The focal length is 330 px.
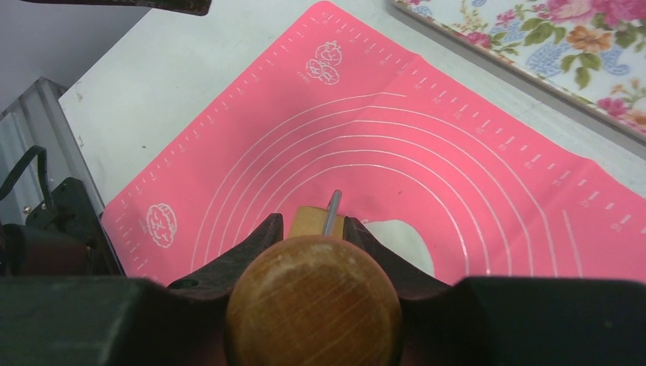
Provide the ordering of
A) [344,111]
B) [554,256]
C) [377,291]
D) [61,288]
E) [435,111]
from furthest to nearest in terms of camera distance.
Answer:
[344,111]
[435,111]
[554,256]
[377,291]
[61,288]

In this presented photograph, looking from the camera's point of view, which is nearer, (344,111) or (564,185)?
(564,185)

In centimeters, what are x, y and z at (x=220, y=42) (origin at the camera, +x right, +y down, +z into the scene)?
(-10.6, -14.8, 34.7)

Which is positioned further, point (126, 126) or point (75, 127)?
point (75, 127)

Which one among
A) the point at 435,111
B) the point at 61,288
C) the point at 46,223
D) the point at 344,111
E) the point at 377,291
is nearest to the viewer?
the point at 61,288

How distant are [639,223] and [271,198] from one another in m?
0.231

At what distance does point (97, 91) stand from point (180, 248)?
0.826 feet

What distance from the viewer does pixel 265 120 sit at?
0.292 meters

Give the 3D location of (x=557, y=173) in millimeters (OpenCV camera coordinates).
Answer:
(146, -6, 202)

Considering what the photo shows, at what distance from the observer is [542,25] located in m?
0.233

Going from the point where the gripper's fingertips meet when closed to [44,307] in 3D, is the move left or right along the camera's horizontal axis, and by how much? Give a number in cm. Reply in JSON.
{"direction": "left", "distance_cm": 2.3}

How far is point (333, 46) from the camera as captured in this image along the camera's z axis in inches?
11.62

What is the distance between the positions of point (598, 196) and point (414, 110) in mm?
125

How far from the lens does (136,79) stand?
0.374m

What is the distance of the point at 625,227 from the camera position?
18.3 centimetres

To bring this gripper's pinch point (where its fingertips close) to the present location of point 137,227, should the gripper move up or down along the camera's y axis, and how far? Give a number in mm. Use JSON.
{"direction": "down", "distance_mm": 23}

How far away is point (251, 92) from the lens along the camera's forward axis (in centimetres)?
30.9

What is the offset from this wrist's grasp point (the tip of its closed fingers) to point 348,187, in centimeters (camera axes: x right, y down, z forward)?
(2.4, -1.4, 9.6)

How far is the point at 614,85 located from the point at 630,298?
0.244m

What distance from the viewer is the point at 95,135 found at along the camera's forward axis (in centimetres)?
36.5

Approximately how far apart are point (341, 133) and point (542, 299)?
0.235 metres

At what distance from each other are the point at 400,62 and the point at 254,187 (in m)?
0.156

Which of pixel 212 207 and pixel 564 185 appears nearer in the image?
pixel 564 185

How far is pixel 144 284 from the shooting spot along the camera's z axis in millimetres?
33

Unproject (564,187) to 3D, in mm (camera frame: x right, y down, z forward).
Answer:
(147, 3, 198)

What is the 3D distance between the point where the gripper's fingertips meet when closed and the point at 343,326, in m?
0.092

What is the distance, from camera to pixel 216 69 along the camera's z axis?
335 millimetres
